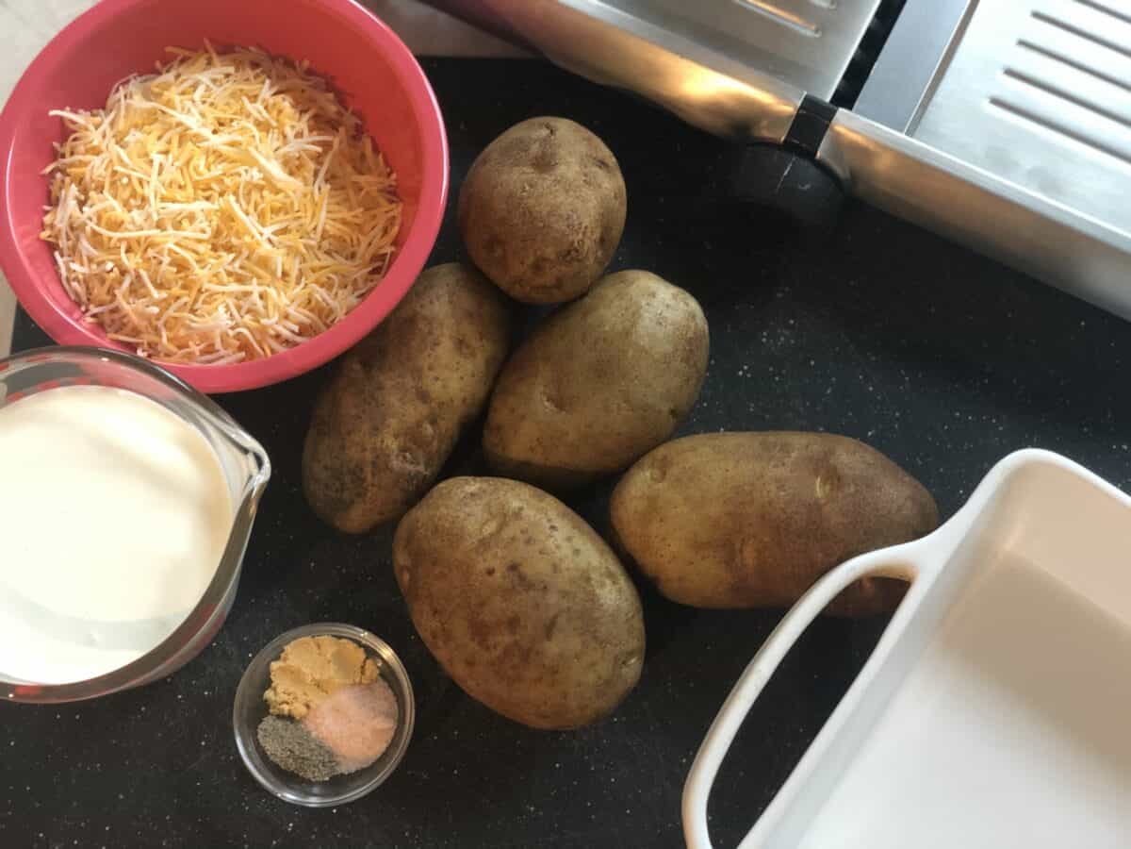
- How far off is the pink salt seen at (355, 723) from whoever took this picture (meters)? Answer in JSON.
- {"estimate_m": 0.642}
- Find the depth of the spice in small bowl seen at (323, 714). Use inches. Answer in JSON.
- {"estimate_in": 25.4}
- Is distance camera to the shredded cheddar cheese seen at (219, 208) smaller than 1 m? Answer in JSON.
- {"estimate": true}
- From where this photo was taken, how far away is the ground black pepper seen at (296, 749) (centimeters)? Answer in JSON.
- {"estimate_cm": 64.3}
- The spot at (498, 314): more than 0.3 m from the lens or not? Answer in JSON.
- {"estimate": true}
